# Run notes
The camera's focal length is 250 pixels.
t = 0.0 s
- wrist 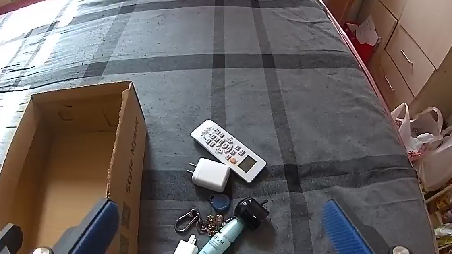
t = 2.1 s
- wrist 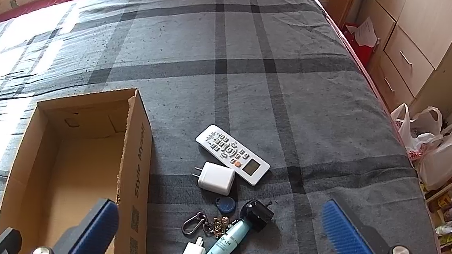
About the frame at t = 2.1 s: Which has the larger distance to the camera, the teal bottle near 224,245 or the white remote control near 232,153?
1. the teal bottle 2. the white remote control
2
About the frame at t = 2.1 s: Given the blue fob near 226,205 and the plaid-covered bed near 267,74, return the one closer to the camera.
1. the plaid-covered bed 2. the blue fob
2
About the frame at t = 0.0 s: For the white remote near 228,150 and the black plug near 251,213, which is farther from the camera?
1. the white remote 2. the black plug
1
